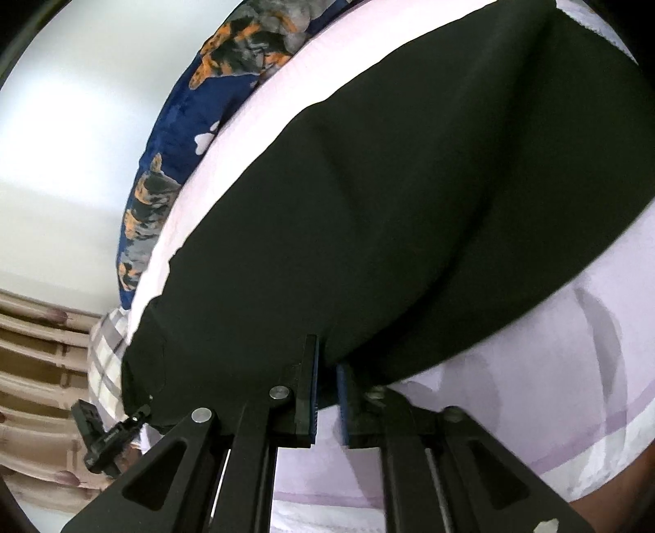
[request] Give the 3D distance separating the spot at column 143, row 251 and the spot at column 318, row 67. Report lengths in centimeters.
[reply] My estimate is 53.5cm.
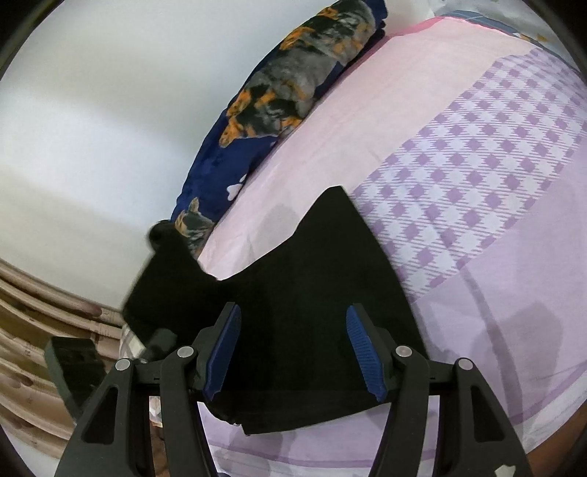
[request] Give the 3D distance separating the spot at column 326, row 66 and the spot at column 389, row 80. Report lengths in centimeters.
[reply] My estimate is 13.1cm.
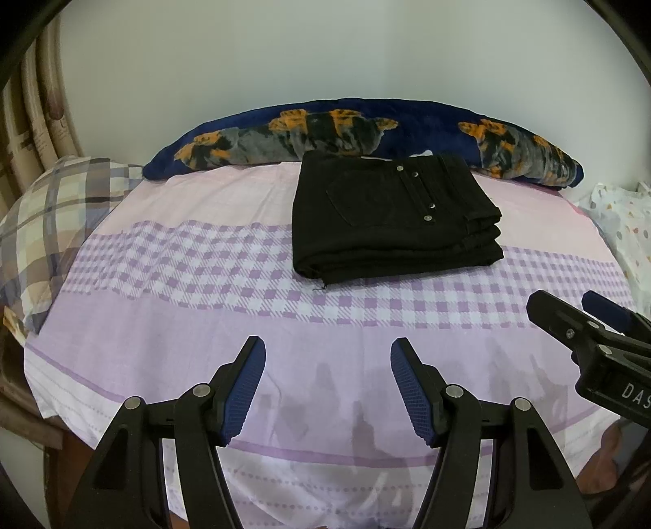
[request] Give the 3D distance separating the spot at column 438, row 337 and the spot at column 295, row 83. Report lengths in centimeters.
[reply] My estimate is 57.7cm.
